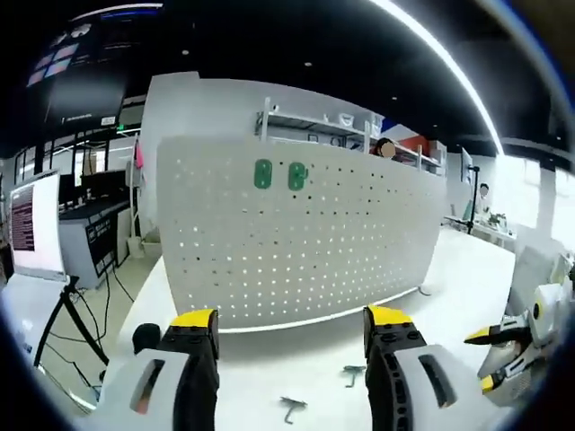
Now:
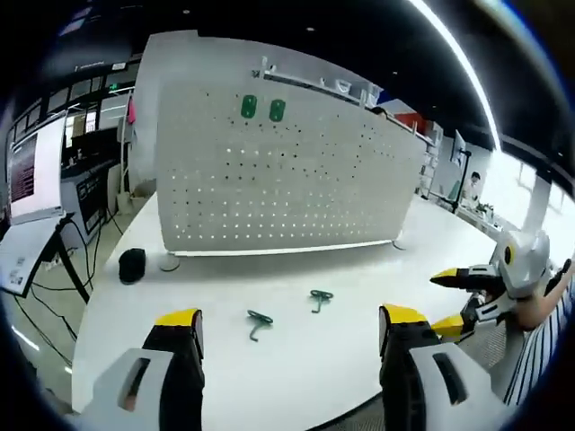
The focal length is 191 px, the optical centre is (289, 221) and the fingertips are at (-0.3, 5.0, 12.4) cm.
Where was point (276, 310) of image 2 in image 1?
[309, 392]
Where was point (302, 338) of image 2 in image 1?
[338, 416]
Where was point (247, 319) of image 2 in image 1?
[280, 402]
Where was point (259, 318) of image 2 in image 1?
[293, 402]
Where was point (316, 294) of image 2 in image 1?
[350, 368]
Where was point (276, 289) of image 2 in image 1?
[307, 368]
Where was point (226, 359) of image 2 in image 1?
out of view
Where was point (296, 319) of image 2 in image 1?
[330, 398]
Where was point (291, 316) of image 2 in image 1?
[325, 396]
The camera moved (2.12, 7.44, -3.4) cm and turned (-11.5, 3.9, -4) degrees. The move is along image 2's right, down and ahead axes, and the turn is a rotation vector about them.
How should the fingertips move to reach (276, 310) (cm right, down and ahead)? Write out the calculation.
In image 1: (309, 392)
Lens distortion: too large to triangulate
Estimated depth ≈ 30.0 cm
Right of the camera ≈ -2.2 cm
Down from the camera ≈ 15.3 cm
From the fingertips = (right, down, depth) - fingertips = (-2.2, 15.3, 30.0) - (-0.3, 5.0, 12.4) = (-1.9, 10.3, 17.6) cm
Would closing now pinch that exact spot? no
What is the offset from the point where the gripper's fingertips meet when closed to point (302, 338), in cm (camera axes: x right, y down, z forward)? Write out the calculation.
In image 1: (338, 416)
Lens distortion: too large to triangulate
Estimated depth ≈ 25.4 cm
Right of the camera ≈ 2.1 cm
Down from the camera ≈ 18.2 cm
From the fingertips = (right, down, depth) - fingertips = (2.1, 18.2, 25.4) - (-0.3, 5.0, 12.4) = (2.4, 13.2, 13.0) cm
Would closing now pinch that exact spot? no
